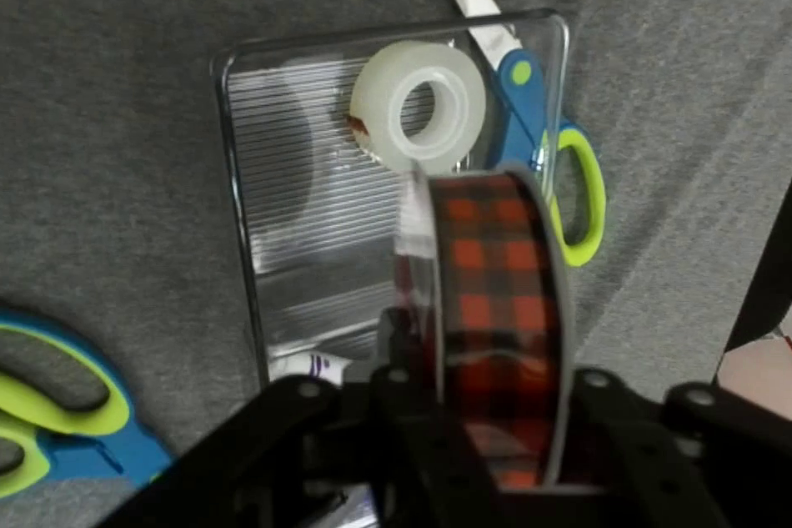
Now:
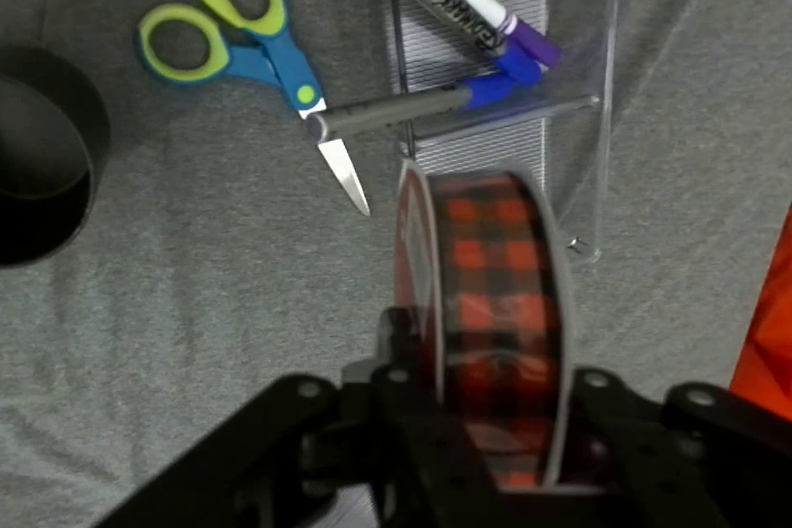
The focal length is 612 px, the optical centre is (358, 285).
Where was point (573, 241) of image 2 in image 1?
out of view
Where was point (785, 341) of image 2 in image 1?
hidden
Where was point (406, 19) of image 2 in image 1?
hidden
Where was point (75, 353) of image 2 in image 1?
out of view
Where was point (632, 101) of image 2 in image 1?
hidden
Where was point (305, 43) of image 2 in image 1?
[159, 418]
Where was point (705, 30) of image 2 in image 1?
[605, 336]
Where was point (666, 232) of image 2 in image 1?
hidden
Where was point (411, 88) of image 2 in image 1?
hidden
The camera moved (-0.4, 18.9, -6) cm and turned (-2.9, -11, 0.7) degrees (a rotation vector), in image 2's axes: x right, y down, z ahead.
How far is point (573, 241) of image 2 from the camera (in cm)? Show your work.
Match in image 1: out of view, so can't triangulate
Estimated depth ~ 46.2 cm
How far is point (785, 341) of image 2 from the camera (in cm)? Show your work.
Match in image 1: hidden, so can't triangulate
Estimated depth ~ 154.2 cm
